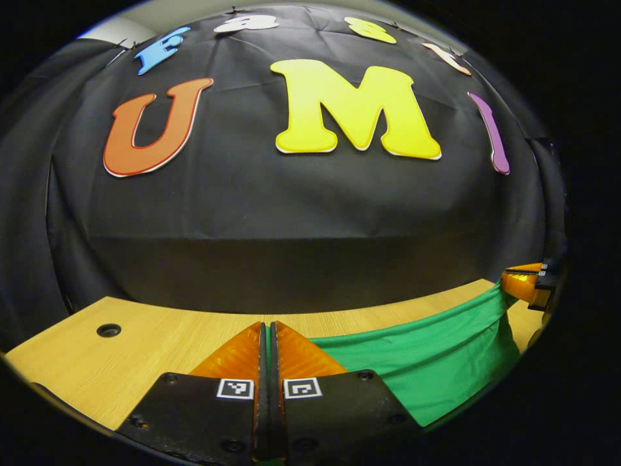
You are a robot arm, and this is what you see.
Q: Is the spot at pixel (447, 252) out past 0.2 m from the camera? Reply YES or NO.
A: YES
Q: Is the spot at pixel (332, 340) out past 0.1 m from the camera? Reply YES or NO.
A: YES
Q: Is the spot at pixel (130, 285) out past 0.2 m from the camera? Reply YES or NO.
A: YES
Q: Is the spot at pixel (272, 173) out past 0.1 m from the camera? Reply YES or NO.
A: YES
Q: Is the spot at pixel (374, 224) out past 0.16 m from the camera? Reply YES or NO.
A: YES
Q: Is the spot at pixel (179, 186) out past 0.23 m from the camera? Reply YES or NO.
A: YES
